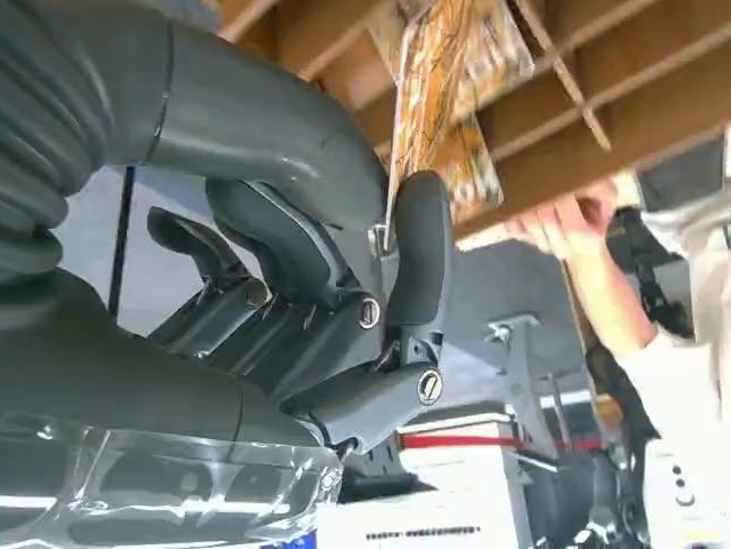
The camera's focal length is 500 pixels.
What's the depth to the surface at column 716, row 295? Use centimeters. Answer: 72.5 centimeters
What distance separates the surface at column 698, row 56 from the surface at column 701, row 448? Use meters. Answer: 0.693 meters
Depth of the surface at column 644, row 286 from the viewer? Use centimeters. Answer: 201.6 centimeters
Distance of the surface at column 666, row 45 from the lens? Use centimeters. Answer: 16.7 centimeters
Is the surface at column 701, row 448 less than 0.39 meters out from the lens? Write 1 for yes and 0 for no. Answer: 0
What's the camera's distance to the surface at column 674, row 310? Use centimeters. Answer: 190.6 centimeters
